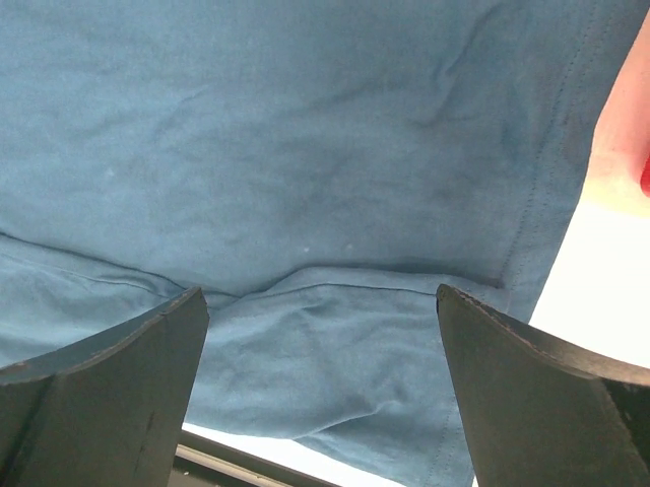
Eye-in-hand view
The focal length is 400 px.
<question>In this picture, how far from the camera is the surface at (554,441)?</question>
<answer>3.0 inches.</answer>
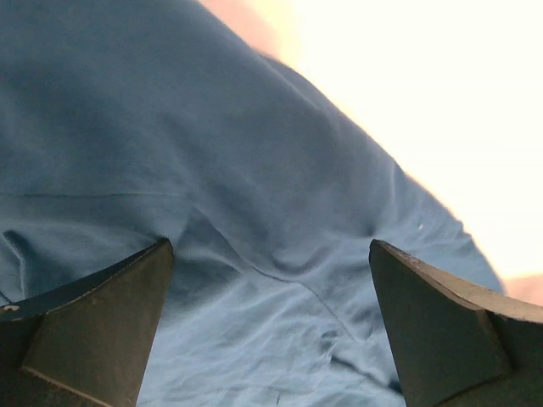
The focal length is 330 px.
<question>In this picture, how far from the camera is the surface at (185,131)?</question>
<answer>5.1 inches.</answer>
